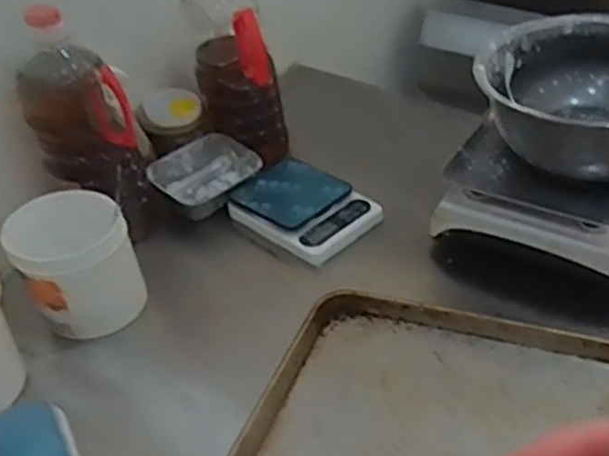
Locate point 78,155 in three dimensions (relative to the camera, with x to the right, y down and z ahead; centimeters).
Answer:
(-25.2, -8.1, 93.6)

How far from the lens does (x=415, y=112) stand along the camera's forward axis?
135.4cm

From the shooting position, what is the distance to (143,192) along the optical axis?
3.340 ft

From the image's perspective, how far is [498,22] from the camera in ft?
4.981

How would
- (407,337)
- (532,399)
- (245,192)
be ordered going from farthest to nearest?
(245,192) → (407,337) → (532,399)

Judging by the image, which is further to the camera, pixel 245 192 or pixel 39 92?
pixel 245 192

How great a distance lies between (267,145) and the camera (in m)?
1.118

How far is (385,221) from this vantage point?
103.8 centimetres

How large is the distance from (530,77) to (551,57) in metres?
0.049

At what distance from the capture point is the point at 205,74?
3.461 feet

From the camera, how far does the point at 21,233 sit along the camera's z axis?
837mm

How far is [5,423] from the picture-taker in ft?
2.590

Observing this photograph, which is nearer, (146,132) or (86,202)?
(86,202)

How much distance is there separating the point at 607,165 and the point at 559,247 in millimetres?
117

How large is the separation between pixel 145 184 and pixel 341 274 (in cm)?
27.4

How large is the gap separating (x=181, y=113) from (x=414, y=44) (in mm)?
697

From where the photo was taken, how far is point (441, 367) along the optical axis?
807 mm

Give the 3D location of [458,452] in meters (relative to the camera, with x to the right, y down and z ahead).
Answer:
(0.158, 0.234, 0.714)

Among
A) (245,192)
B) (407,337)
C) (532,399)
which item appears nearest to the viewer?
(532,399)

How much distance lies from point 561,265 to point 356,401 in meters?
0.317

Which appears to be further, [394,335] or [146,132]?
[146,132]

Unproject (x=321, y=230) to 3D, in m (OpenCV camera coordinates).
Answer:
(0.027, 0.004, 0.974)

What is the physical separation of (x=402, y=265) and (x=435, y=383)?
0.233 m
